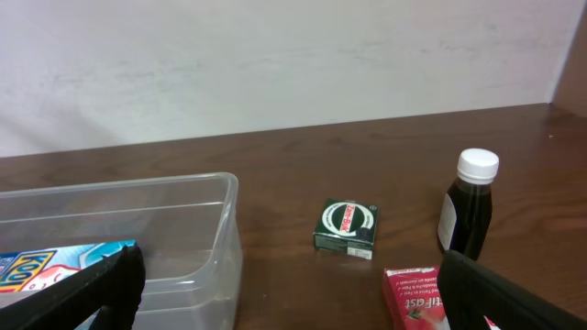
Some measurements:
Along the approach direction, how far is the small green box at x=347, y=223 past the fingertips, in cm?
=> About 19.5 cm
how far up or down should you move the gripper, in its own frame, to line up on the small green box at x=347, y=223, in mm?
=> Down: 121 mm
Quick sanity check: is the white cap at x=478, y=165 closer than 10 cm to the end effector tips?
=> No
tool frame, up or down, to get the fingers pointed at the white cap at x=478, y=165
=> Down
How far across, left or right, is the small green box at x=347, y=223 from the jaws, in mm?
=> Right: 60 mm
